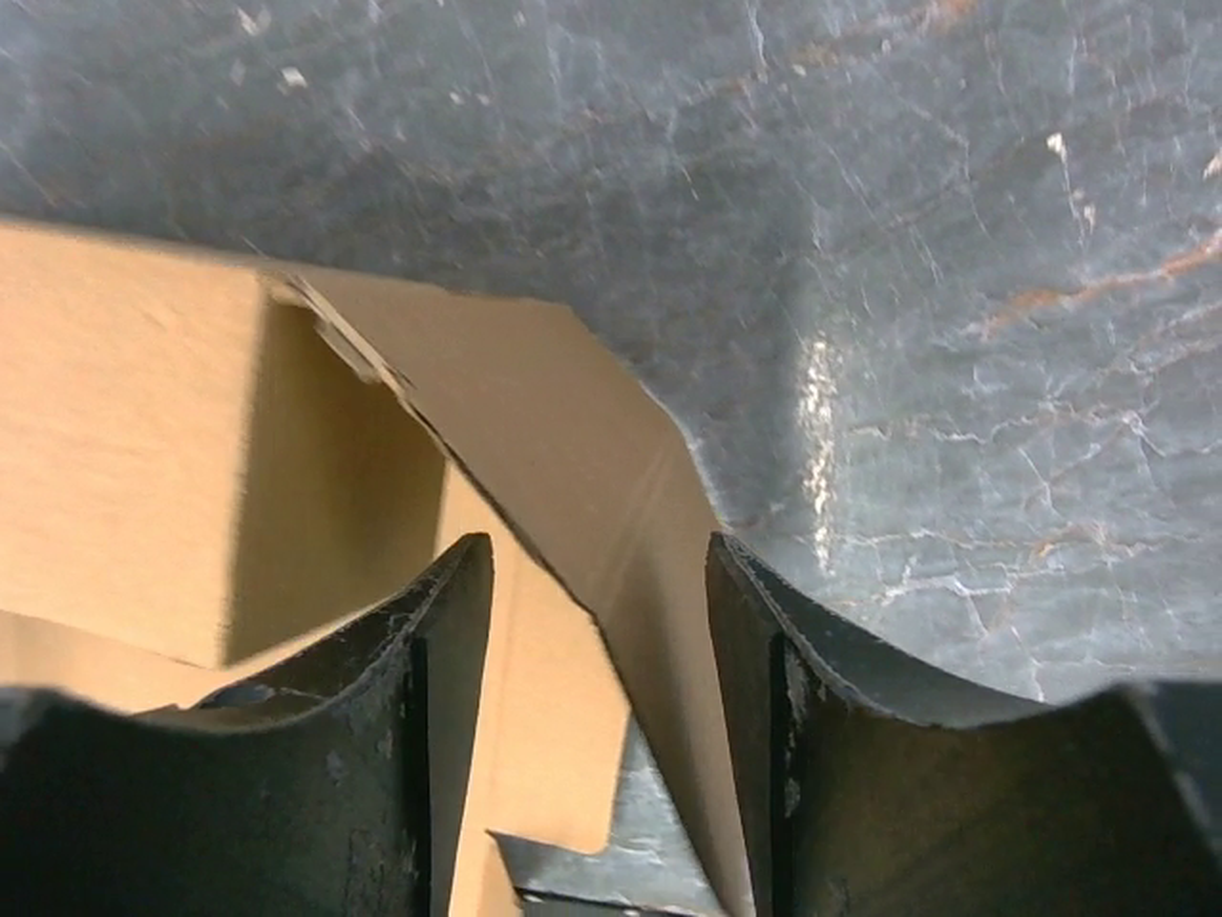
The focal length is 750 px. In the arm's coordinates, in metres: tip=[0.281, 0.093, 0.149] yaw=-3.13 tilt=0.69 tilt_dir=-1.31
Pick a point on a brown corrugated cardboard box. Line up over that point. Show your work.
Brown corrugated cardboard box: at (210, 478)
Where the gripper would land: (670, 432)
Gap right in the image ≈ -0.046 m
Gap up in the image ≈ 0.025 m (measured parallel to the ground, though from here the point appears below the landing spot)
Image right, in the arm's axes = (cos(yaw), sin(yaw)) = (cos(-3.13), sin(-3.13)) = (-1.000, -0.012)
Image up, in the arm's axes = (-sin(yaw), cos(yaw)) = (0.012, -1.000)
Move = gap right × image right + gap up × image up = -0.046 × (-1.000, -0.012) + 0.025 × (0.012, -1.000) = (0.046, -0.024) m
Target = tip + move = (0.281, 0.093) + (0.046, -0.024) = (0.327, 0.069) m
Distance to move = √(0.046² + (-0.024)²) = 0.052 m
Already lined up (within 0.02 m)? 0.052 ≥ 0.02, so no
